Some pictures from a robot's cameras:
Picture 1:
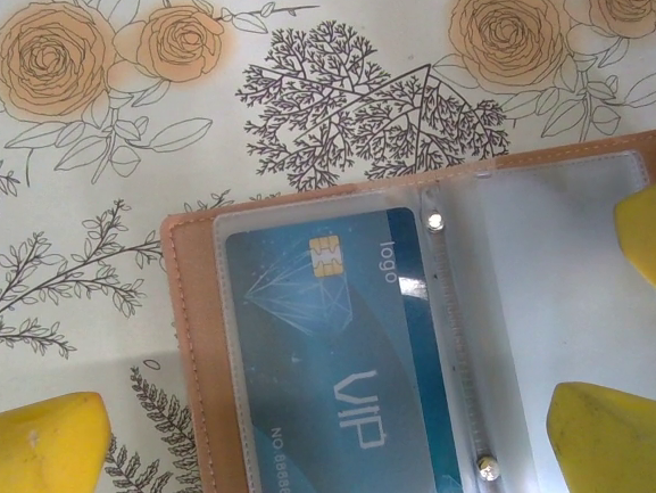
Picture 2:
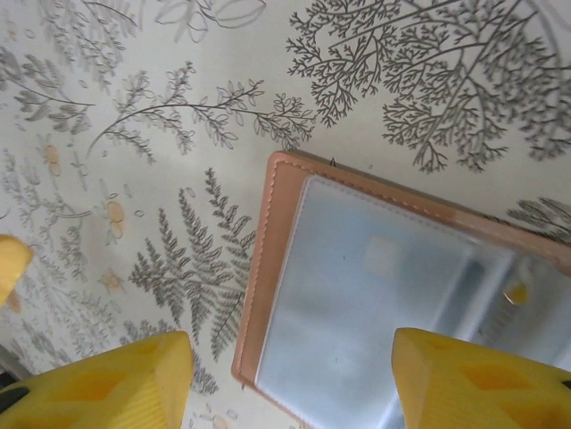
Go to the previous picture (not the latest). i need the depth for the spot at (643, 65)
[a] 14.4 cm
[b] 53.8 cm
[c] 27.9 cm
a
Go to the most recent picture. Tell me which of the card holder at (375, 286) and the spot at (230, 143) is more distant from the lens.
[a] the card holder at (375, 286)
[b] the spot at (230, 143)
b
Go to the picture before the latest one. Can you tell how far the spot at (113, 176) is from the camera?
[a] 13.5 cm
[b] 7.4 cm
a
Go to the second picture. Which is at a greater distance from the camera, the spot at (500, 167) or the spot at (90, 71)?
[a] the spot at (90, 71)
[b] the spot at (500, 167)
a
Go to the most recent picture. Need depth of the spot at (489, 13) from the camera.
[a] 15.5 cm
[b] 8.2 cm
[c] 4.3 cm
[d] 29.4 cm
b
